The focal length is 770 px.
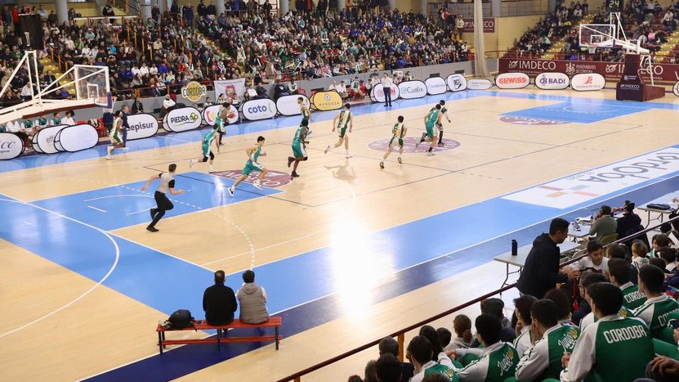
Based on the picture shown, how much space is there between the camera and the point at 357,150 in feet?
85.0

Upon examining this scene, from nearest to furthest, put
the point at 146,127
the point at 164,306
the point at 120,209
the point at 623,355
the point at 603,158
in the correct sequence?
the point at 623,355 < the point at 164,306 < the point at 120,209 < the point at 603,158 < the point at 146,127

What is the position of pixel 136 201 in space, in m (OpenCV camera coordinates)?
(-5.25, 0.27, 20.00)

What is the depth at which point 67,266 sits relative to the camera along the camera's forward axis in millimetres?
15135

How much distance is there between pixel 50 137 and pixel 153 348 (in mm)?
17898

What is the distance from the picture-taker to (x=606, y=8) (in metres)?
47.7

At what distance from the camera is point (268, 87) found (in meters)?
37.0

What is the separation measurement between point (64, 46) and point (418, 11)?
27.5m

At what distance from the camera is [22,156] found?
26.9m

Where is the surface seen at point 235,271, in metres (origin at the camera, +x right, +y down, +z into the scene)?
(-1.93, 1.48, 14.42)

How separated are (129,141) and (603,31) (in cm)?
2947

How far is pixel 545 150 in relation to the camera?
80.5 feet

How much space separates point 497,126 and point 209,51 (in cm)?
1510

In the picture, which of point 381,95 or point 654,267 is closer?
point 654,267

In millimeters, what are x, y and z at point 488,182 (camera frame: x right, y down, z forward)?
(4001, -245, 20783)

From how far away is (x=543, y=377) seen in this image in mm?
5635

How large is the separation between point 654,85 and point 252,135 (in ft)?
69.4

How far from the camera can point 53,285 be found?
14.0 metres

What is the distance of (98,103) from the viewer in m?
19.4

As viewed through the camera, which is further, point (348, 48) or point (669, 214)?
point (348, 48)

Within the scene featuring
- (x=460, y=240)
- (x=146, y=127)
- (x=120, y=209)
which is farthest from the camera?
(x=146, y=127)

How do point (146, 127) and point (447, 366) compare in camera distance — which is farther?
point (146, 127)

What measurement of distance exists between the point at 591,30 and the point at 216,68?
1957 centimetres
